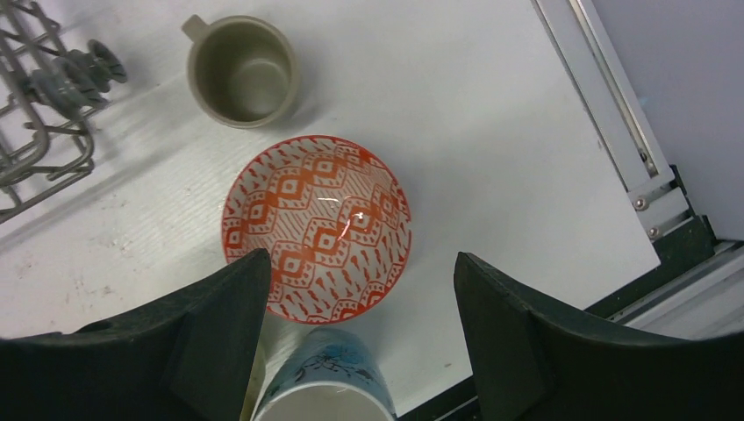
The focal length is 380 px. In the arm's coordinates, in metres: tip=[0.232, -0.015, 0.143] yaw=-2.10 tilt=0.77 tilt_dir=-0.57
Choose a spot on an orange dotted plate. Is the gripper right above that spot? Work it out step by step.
Orange dotted plate: pixel (316, 203)
Where the gripper would land: (355, 216)
Error right in the picture ≈ -0.029 m
Error up in the picture ≈ 0.010 m
Picture right, in the arm's axes = (cos(yaw), sin(yaw)) = (cos(-2.10), sin(-2.10)) = (-0.505, -0.863)
Picture up, in the arm's axes = (-sin(yaw), cos(yaw)) = (0.863, -0.505)
Move = error right * picture right + error up * picture up = -0.029 * (-0.505, -0.863) + 0.010 * (0.863, -0.505) = (0.023, 0.020) m
Goal = tip + move = (0.232, -0.015) + (0.023, 0.020) = (0.255, 0.005) m
Length of the move = sqrt(0.023^2 + 0.020^2) = 0.030 m
Lined up (within 0.02 m)? 0.030 >= 0.02, so no
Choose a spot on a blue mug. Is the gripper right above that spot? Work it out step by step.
Blue mug: pixel (326, 386)
Where the gripper would land: (355, 216)
Error right in the picture ≈ -0.017 m
Error up in the picture ≈ -0.078 m
Picture right, in the arm's axes = (cos(yaw), sin(yaw)) = (cos(-2.10), sin(-2.10)) = (-0.505, -0.863)
Picture up, in the arm's axes = (-sin(yaw), cos(yaw)) = (0.863, -0.505)
Move = error right * picture right + error up * picture up = -0.017 * (-0.505, -0.863) + (-0.078) * (0.863, -0.505) = (-0.059, 0.054) m
Goal = tip + move = (0.232, -0.015) + (-0.059, 0.054) = (0.173, 0.039) m
Length of the move = sqrt((-0.059)^2 + 0.054^2) = 0.080 m
Lined up (within 0.02 m)? 0.080 >= 0.02, so no
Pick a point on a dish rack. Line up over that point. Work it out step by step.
Dish rack: pixel (63, 83)
Where the gripper would land: (355, 216)
Error right in the picture ≈ -0.149 m
Error up in the picture ≈ 0.077 m
Picture right, in the arm's axes = (cos(yaw), sin(yaw)) = (cos(-2.10), sin(-2.10)) = (-0.505, -0.863)
Picture up, in the arm's axes = (-sin(yaw), cos(yaw)) = (0.863, -0.505)
Move = error right * picture right + error up * picture up = -0.149 * (-0.505, -0.863) + 0.077 * (0.863, -0.505) = (0.142, 0.090) m
Goal = tip + move = (0.232, -0.015) + (0.142, 0.090) = (0.374, 0.075) m
Length of the move = sqrt(0.142^2 + 0.090^2) = 0.168 m
Lined up to begin with (within 0.02 m)? 0.168 >= 0.02, so no
